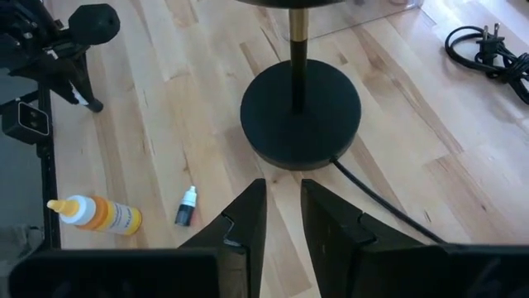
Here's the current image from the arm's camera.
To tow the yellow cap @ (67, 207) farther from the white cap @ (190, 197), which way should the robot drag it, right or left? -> Left.
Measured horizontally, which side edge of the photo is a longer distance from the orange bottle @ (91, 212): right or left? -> Right.
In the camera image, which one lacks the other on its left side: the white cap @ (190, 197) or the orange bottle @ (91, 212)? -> The orange bottle.
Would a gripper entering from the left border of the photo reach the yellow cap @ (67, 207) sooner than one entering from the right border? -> Yes.
